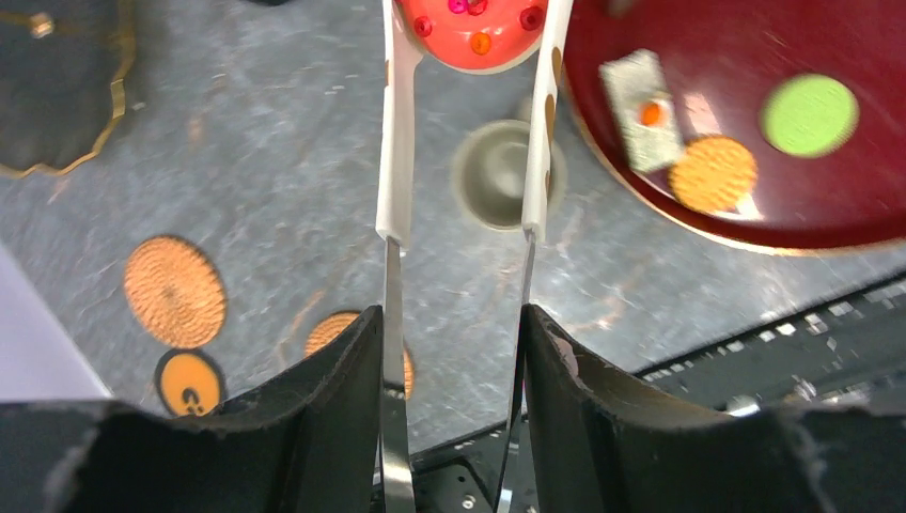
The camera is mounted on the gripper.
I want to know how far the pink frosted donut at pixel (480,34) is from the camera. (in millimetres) 150 millimetres
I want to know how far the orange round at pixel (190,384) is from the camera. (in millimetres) 449 millimetres
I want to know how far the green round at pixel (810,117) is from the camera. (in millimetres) 267 millimetres
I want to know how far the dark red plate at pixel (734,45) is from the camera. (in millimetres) 273 millimetres
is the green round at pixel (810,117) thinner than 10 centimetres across yes
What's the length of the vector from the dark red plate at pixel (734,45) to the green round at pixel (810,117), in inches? 2.4 inches
